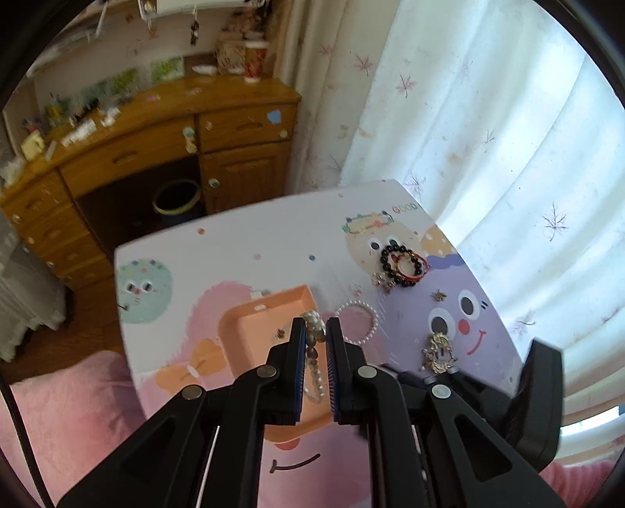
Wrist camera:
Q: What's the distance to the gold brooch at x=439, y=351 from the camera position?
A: 34.8 centimeters
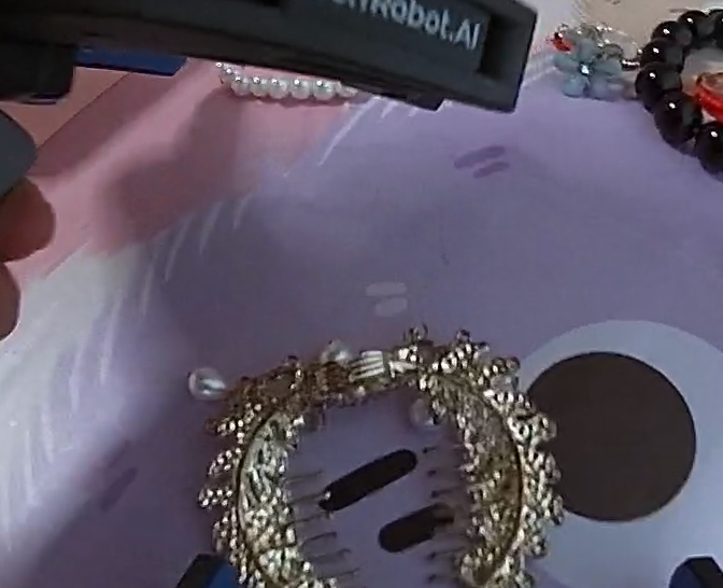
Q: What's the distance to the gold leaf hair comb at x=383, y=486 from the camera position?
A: 13.2 centimeters
